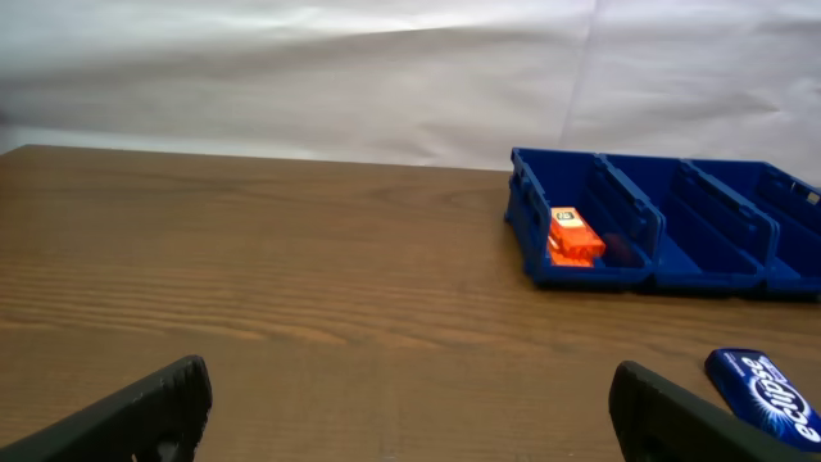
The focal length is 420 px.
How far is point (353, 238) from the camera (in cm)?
44.8
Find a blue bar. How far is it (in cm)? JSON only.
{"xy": [766, 394], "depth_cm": 27.0}
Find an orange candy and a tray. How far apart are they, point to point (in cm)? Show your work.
Orange candy: at (574, 238), depth ≈ 38.6 cm
Tray: at (694, 277), depth ≈ 36.8 cm
Offset across the image ≈ 10.7 cm
Depth offset = 38.6 - 36.8 = 1.8 cm
Total distance = sqrt(offset across the image^2 + depth offset^2) = sqrt(10.7^2 + 1.8^2) = 10.9 cm
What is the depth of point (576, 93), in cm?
55.2
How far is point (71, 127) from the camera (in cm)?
60.5
